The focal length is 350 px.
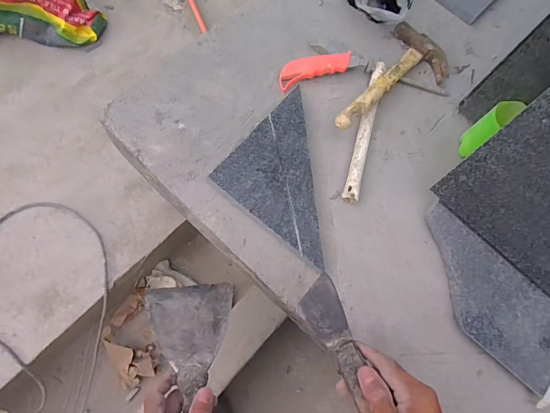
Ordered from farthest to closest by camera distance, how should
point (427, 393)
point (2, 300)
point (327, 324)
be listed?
point (2, 300) → point (327, 324) → point (427, 393)

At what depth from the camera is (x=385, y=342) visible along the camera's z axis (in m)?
0.458

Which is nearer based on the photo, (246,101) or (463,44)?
(246,101)

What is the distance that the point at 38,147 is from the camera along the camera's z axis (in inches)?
44.28

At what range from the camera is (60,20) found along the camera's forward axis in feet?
3.916

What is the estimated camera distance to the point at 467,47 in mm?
653

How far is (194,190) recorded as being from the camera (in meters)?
0.503

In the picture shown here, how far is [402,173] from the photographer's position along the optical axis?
0.541 meters

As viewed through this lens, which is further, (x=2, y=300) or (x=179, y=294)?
(x=2, y=300)

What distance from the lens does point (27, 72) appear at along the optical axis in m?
1.223

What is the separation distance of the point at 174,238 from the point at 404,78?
0.909 m

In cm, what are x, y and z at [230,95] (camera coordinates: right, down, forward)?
(-7.2, -17.9, 55.7)

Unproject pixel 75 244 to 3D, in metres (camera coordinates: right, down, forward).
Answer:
(-0.596, 0.113, 1.034)

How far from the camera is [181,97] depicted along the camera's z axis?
1.790ft

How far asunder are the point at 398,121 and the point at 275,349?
0.864m

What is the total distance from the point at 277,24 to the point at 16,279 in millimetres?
975

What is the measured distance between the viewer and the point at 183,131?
1.737 ft

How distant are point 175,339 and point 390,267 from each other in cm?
29.6

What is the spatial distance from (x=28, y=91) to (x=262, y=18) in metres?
1.026

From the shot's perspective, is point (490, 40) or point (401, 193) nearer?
point (401, 193)

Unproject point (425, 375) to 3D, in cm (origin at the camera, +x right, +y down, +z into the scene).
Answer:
(19.7, 22.1, 45.3)

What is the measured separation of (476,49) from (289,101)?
396mm

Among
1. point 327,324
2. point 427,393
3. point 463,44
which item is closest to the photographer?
point 427,393
